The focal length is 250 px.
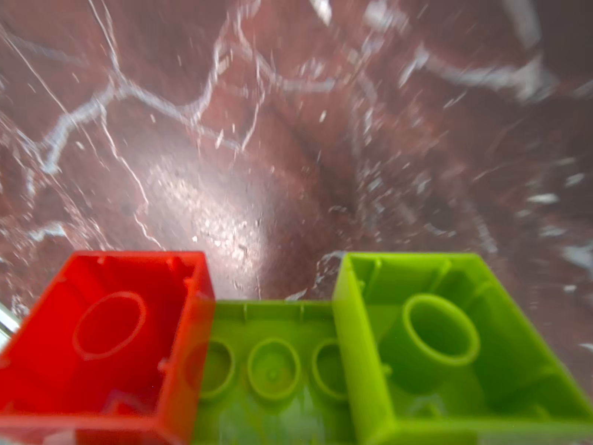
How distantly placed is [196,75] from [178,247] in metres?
0.097

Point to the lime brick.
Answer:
(440, 346)

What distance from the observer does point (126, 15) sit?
4.90 inches

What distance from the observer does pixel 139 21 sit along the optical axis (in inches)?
4.93

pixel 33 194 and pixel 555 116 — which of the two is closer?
pixel 555 116

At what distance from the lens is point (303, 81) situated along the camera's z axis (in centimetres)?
13.0

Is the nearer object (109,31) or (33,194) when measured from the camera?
(109,31)

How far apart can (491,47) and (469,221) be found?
78mm

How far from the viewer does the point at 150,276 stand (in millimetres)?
58

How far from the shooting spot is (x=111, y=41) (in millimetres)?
128

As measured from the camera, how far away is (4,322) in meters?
0.183

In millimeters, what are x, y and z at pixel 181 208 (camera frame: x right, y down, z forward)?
(-73, -8, 151)

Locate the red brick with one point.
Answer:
(106, 339)

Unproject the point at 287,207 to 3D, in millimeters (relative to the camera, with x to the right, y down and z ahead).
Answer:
(-6, -8, 148)

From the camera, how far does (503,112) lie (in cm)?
13.1

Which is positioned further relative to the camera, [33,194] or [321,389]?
[33,194]

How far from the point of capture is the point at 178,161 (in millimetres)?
143

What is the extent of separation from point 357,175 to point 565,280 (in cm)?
12.3

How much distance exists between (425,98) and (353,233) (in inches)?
2.89
